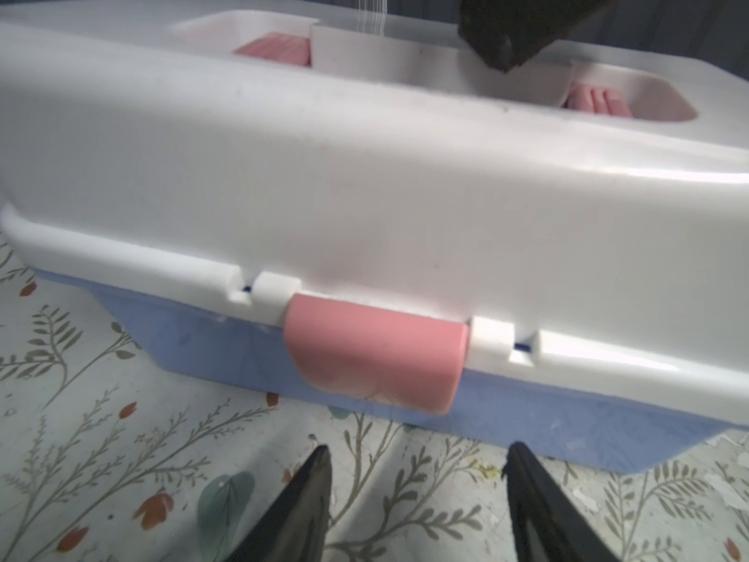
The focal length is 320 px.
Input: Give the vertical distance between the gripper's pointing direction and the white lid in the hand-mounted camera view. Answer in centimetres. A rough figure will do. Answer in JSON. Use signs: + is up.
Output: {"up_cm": 7}
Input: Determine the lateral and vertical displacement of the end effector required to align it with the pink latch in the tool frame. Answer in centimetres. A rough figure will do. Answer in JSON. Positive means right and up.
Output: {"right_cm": -1, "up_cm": 4}
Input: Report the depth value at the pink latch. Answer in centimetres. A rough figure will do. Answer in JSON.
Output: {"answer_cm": 8}
